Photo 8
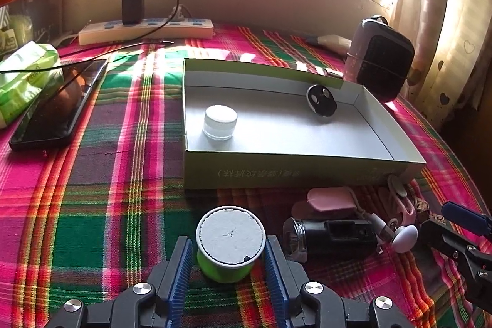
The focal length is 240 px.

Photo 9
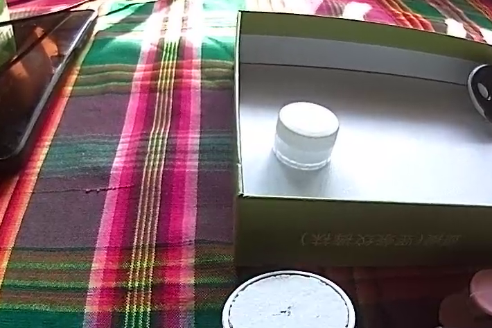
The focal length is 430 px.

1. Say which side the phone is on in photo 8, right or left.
left
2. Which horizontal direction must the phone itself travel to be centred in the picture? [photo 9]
right
